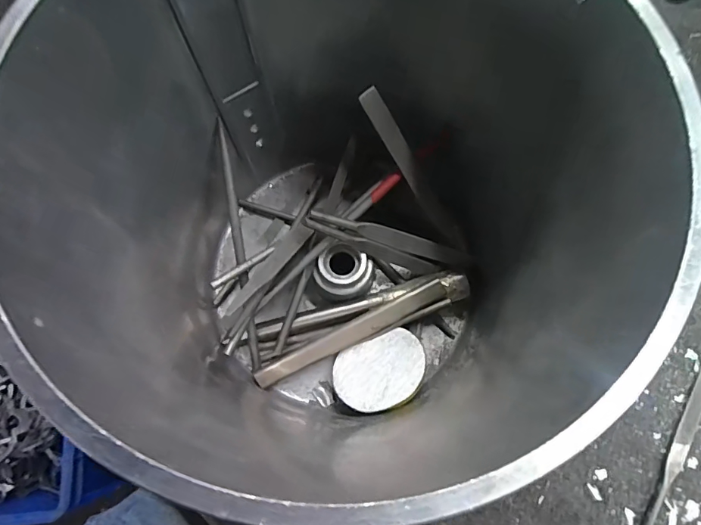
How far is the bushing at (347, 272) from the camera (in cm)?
23.8
